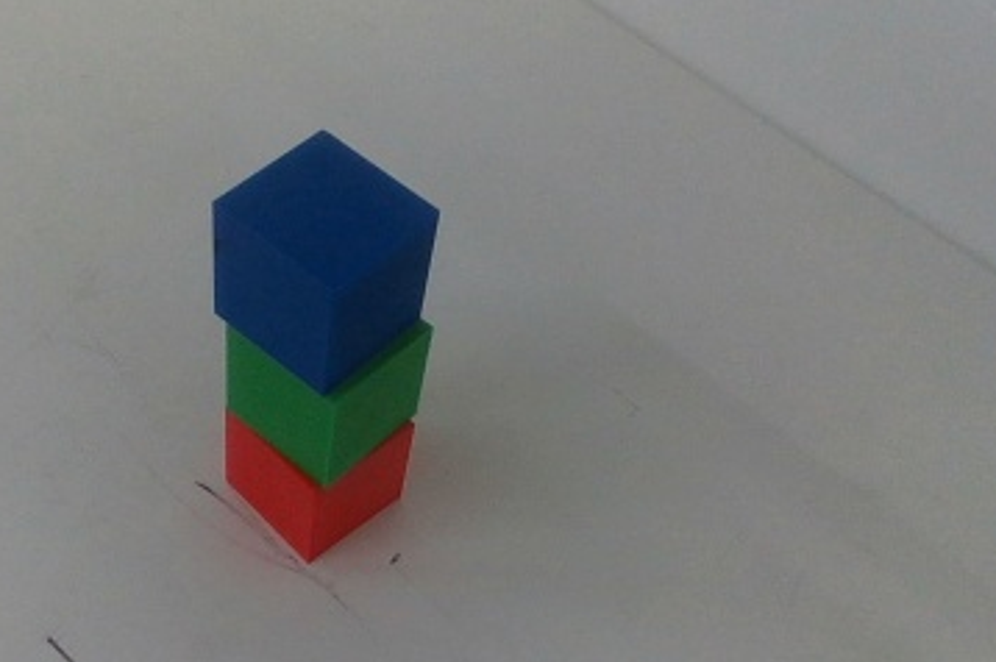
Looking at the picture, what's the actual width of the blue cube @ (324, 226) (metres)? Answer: About 0.073 metres.
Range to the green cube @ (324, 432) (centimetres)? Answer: About 41.9 centimetres.
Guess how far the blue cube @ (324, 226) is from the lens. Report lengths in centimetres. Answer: About 37.4 centimetres.
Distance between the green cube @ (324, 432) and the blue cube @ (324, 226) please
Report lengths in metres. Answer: About 0.075 metres.
